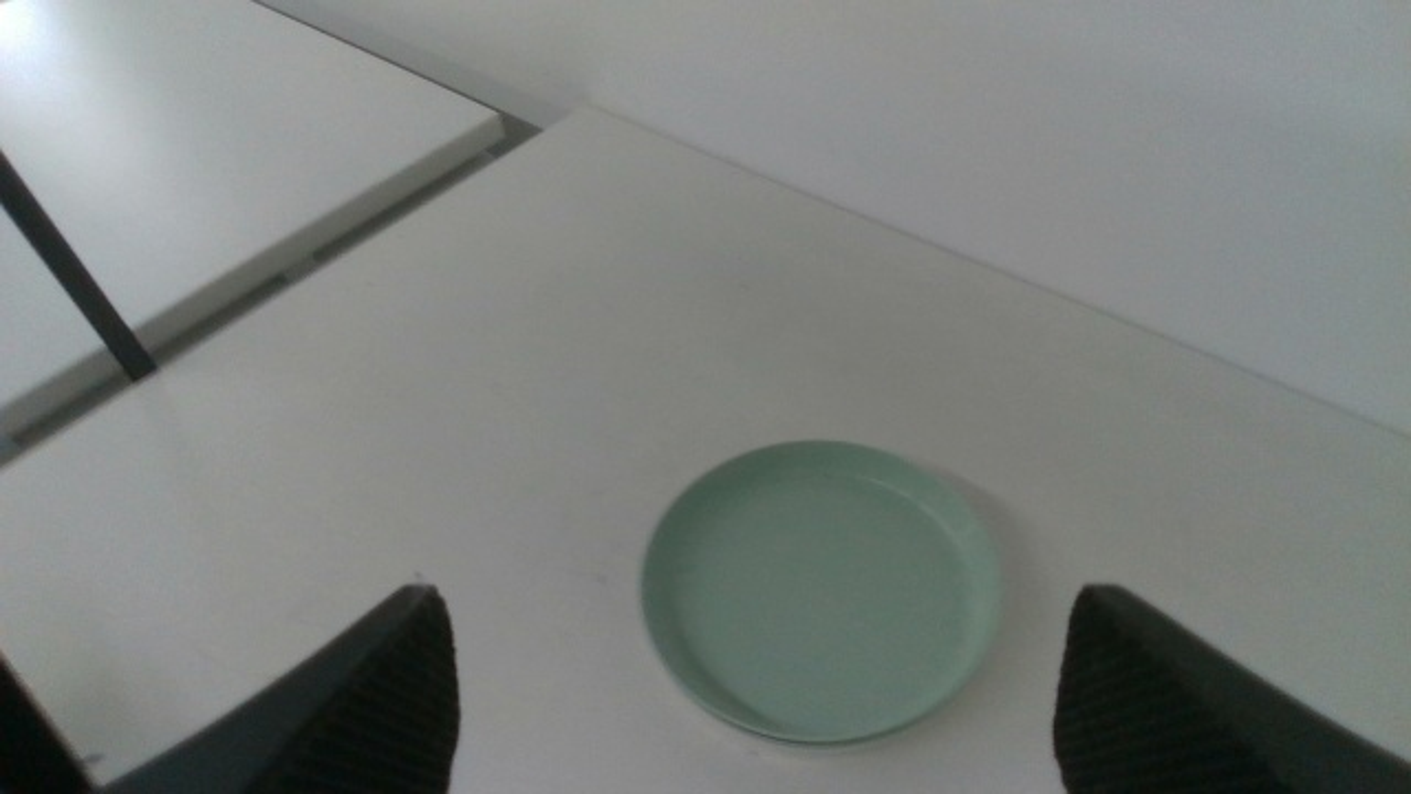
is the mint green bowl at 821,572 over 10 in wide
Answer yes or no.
No.

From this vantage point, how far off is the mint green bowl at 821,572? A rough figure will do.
About 21 in.

